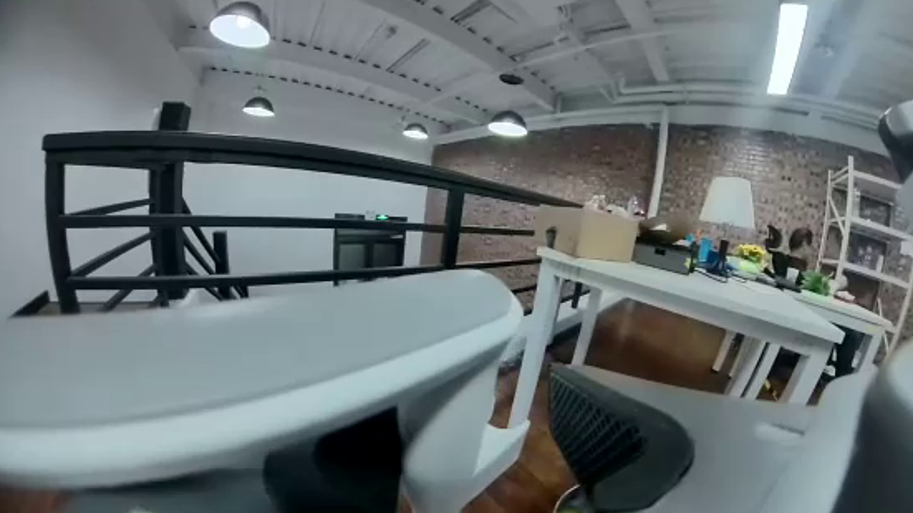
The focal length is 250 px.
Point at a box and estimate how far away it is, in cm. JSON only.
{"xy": [589, 234], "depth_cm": 65.2}
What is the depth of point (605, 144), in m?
3.391
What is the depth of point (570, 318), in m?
1.974
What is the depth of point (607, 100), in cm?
335.5
